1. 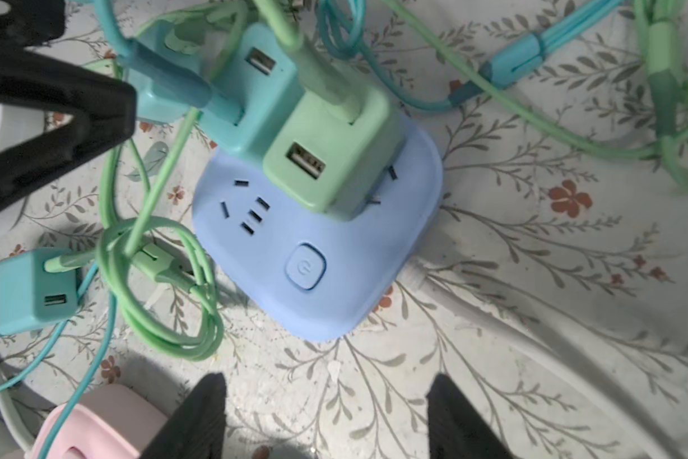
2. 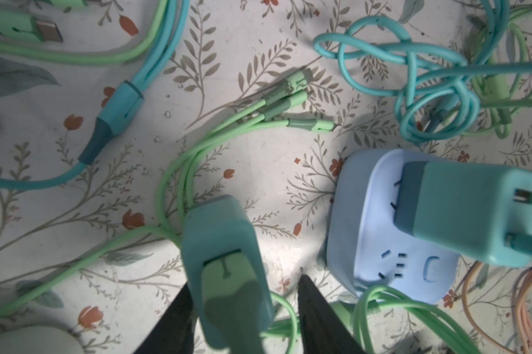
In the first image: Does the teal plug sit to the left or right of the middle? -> left
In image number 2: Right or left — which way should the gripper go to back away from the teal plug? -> left
